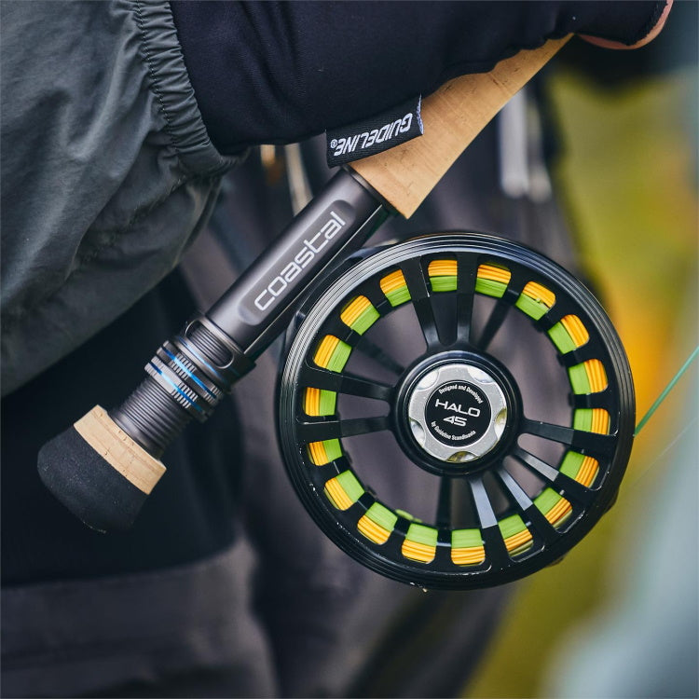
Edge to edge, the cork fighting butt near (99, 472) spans 1.1 inches.
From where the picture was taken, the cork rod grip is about 11.9 inches away.
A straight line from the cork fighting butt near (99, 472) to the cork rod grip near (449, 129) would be 5.1 inches long.
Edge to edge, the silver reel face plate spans 1.0 inches.
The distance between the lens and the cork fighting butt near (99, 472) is 11.8 inches.
